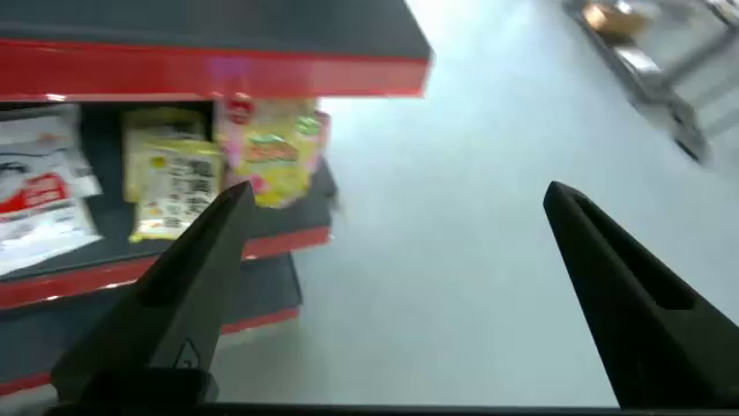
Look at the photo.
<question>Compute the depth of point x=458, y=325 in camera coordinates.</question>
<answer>54.4 in</answer>
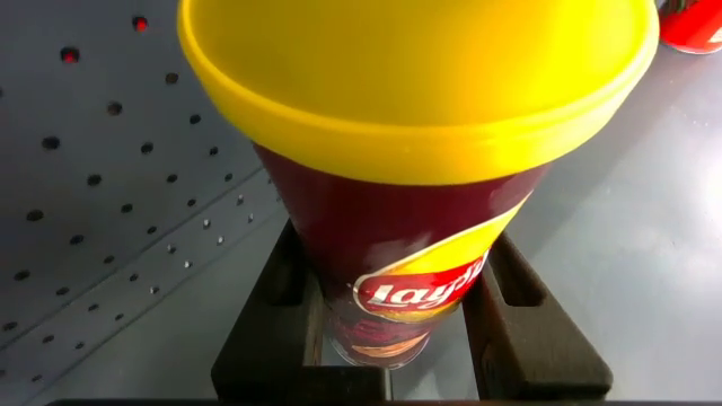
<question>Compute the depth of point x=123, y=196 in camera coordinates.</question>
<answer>7.7 in</answer>
